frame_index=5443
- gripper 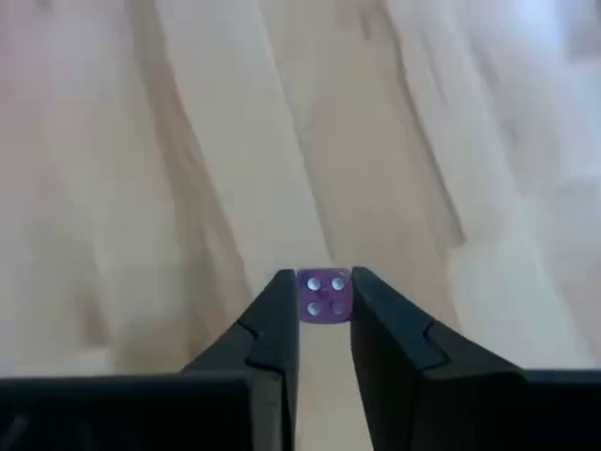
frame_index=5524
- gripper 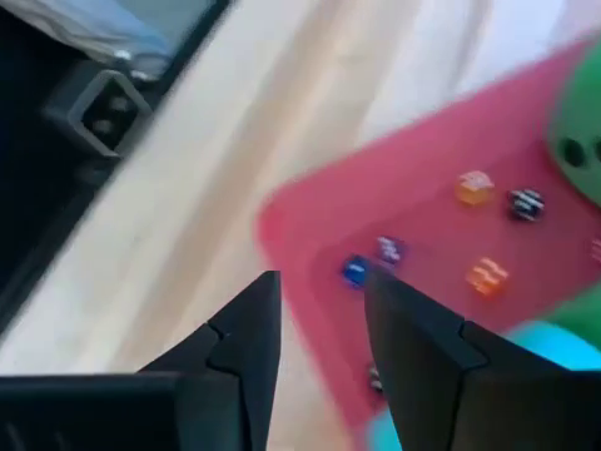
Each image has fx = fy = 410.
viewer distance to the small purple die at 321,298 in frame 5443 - 0.099 m
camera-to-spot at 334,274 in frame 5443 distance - 0.103 m
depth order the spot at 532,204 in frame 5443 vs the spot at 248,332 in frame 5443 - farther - the spot at 532,204 in frame 5443
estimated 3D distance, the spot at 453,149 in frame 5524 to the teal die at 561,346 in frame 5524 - 0.126 m
